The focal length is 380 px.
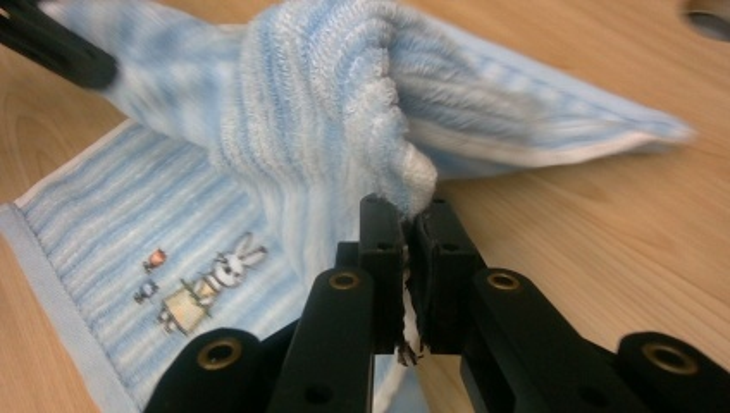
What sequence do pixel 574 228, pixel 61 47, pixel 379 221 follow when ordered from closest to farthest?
1. pixel 379 221
2. pixel 61 47
3. pixel 574 228

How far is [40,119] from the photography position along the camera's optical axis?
25.3 centimetres

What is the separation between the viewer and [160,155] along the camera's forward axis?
8.96 inches

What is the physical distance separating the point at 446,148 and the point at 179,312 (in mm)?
152

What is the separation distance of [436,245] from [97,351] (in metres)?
0.19

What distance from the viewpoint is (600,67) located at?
0.766ft

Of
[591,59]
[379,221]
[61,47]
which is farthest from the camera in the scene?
[591,59]

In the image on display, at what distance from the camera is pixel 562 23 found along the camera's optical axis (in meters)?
0.25

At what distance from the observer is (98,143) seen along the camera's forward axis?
0.770 ft

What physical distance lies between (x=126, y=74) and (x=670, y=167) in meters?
0.28

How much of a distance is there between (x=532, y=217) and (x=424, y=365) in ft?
0.31

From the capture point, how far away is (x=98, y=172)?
22.5 centimetres

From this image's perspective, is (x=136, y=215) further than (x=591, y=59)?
No

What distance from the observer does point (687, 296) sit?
0.565ft

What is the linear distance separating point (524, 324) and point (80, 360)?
0.21 metres

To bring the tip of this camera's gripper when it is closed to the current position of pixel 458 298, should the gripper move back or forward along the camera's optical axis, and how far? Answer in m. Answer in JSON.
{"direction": "back", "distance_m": 0.033}

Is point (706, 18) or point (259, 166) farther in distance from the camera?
point (706, 18)

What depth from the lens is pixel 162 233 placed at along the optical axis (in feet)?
0.67

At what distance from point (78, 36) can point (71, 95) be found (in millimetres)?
124

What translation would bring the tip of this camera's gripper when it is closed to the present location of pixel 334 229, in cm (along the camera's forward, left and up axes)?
(4.7, 2.1, -0.3)

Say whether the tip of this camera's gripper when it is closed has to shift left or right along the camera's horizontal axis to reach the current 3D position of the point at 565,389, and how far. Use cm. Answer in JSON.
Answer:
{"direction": "right", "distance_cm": 1.8}

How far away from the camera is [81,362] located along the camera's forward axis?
0.587 feet

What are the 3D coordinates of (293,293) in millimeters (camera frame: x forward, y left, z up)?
(186, 35, -43)

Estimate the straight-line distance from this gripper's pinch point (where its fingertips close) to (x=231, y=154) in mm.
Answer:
99

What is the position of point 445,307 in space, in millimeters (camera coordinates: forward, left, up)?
(80, -17, -22)

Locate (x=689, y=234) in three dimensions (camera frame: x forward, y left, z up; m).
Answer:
(0.184, -0.161, -0.014)

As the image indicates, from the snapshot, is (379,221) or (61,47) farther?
(61,47)
